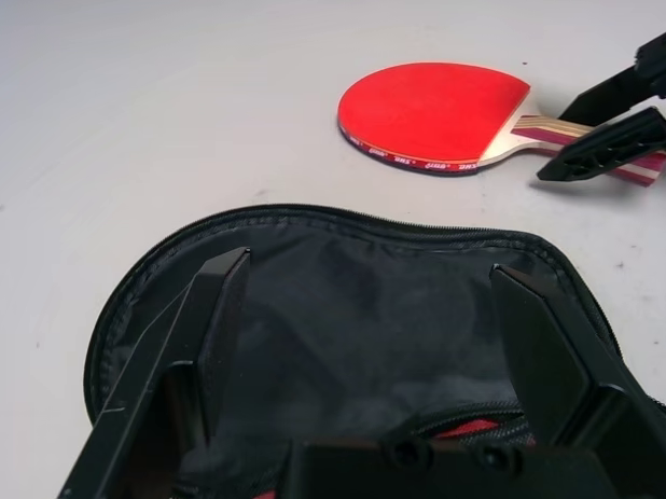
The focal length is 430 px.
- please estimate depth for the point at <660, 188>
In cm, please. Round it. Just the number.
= 30
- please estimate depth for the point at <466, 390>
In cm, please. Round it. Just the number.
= 21
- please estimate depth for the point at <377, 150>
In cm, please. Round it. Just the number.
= 34
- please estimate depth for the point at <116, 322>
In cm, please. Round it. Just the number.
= 24
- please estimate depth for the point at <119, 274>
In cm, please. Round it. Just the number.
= 28
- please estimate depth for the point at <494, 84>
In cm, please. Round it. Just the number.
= 38
